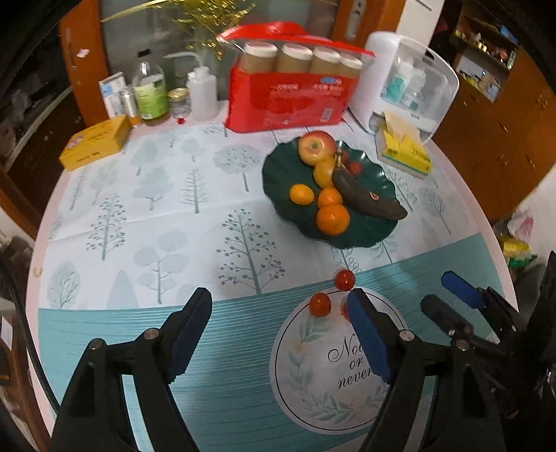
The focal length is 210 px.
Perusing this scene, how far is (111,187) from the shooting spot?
1.001 feet

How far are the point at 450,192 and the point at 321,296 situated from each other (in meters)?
0.49

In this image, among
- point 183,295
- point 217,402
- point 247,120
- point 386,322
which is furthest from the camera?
point 247,120

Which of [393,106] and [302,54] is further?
[393,106]

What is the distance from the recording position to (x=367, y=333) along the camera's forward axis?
0.08 meters

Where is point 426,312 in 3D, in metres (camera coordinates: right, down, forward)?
(0.122, 0.062, 0.135)

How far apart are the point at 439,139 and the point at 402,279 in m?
0.93

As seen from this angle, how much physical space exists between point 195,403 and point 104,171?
44.4 centimetres

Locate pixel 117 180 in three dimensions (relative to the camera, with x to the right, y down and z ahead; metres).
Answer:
(-0.304, -0.106, 0.315)

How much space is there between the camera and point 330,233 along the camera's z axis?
28.0cm

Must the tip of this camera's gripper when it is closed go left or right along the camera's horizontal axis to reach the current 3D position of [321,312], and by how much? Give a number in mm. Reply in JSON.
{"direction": "right", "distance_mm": 52}

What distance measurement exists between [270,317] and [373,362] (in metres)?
0.18

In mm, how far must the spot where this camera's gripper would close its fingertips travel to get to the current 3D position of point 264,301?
130

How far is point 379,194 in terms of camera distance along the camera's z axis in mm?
355

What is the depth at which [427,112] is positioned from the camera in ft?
1.30

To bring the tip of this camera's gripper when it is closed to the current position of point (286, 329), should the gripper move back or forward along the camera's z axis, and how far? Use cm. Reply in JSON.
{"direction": "forward", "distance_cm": 10.7}

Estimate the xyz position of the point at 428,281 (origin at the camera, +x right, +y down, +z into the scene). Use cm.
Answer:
(25.8, 7.7, 29.1)

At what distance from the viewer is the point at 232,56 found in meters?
0.40

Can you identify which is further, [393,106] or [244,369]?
[393,106]

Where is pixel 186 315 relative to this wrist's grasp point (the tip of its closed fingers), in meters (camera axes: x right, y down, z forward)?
(-0.041, 0.001, -0.044)

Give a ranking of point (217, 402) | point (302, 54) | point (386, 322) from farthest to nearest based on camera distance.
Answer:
point (302, 54) → point (217, 402) → point (386, 322)

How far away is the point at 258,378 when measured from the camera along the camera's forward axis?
8.06 inches

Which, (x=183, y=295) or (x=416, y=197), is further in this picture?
(x=416, y=197)

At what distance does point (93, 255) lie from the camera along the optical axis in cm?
24.1

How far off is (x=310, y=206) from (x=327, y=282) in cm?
11.8

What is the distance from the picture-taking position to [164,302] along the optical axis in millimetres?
232

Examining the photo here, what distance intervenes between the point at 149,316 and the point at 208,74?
1.508 ft
